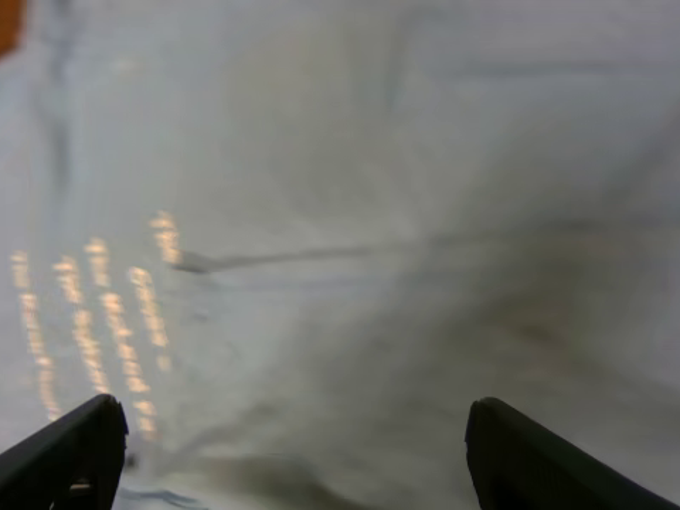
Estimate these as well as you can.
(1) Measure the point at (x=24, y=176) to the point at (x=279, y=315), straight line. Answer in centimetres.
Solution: 15.5
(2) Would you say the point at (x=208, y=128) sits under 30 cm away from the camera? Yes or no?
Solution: yes
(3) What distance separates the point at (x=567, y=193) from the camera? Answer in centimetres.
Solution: 15.5
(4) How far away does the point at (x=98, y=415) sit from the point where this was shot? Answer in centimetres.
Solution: 7.9
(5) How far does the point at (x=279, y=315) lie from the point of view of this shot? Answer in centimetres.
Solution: 18.0
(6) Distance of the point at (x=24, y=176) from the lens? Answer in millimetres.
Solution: 218
